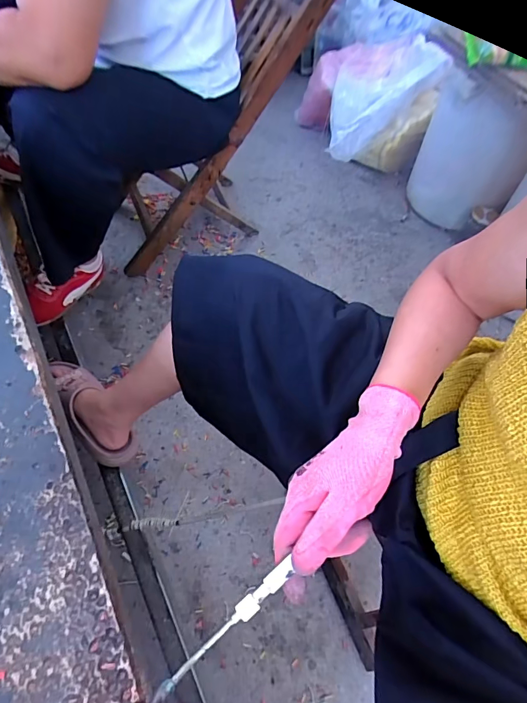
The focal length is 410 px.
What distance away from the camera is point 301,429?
51.2cm

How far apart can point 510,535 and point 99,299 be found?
1.06m

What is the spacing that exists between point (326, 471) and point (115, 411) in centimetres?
50.1

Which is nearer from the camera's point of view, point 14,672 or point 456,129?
point 14,672

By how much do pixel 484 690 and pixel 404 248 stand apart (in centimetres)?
116.2

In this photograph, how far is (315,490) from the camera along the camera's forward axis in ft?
0.96

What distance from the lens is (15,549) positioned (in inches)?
12.81

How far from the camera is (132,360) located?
3.394 ft

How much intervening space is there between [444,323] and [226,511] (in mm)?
658

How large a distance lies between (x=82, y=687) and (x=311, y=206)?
1.32 meters

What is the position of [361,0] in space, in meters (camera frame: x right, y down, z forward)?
(0.365, -1.308, 1.517)

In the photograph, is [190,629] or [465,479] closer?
[465,479]

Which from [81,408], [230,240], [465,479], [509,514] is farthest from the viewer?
[230,240]

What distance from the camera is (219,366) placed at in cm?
58.8

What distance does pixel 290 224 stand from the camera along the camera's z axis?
129.1 centimetres

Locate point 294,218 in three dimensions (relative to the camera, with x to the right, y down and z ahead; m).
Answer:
(0.100, -0.430, 1.318)

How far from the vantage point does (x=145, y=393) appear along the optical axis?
65.8 cm

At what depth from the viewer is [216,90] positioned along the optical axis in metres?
0.80

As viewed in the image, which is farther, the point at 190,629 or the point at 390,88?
the point at 390,88

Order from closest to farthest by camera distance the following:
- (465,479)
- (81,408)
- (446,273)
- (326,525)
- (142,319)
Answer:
1. (326,525)
2. (465,479)
3. (446,273)
4. (81,408)
5. (142,319)

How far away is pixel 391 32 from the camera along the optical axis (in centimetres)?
144.5

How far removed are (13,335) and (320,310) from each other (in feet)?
1.10

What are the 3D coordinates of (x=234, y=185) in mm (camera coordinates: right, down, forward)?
(-93, -538, 1317)
